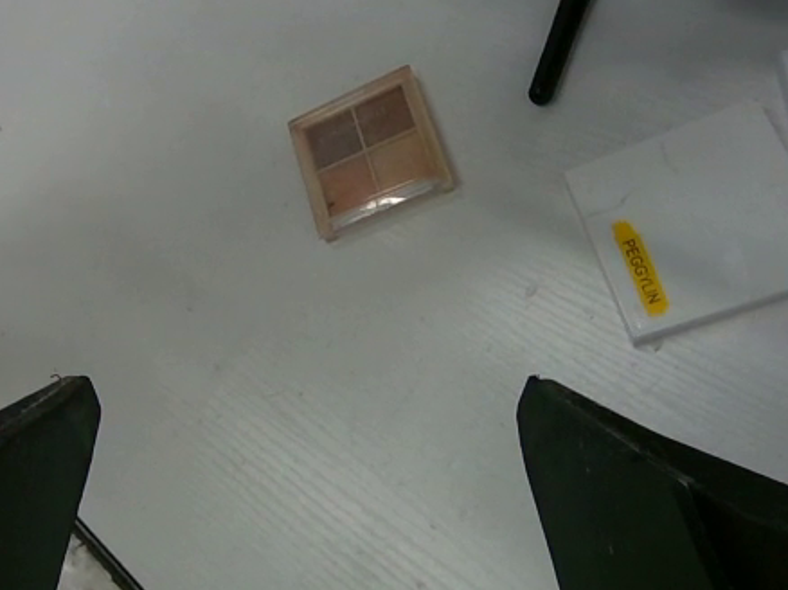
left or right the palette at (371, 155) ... Right
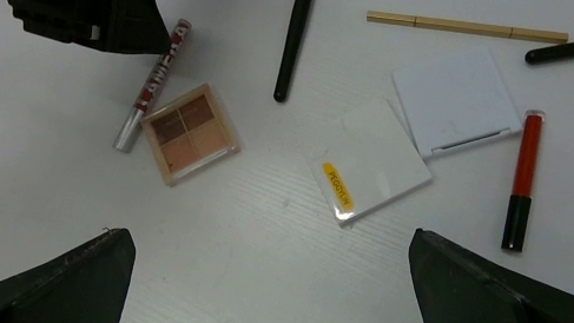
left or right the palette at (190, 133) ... Left
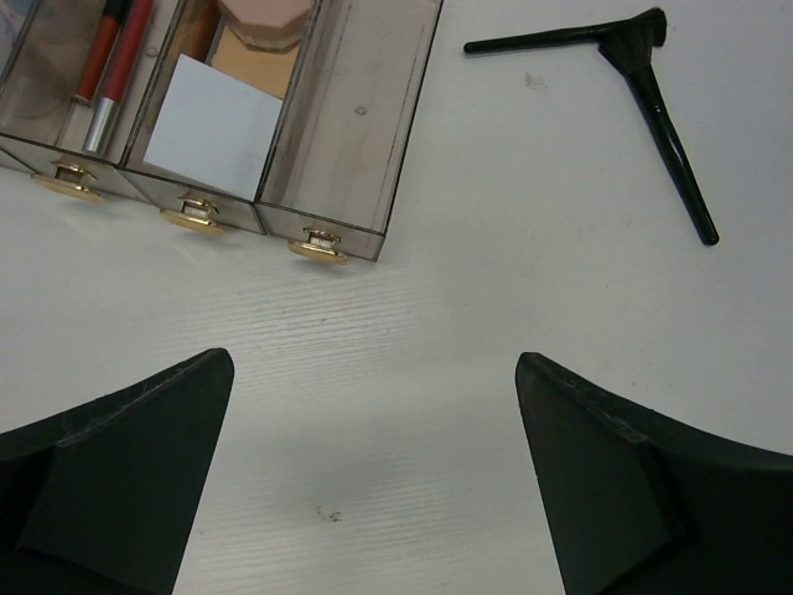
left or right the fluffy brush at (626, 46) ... Right
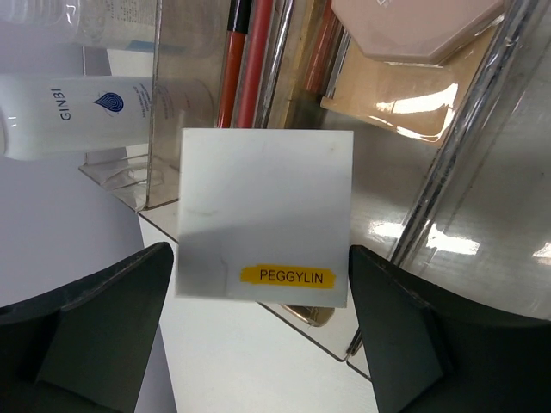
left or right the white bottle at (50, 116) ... Left
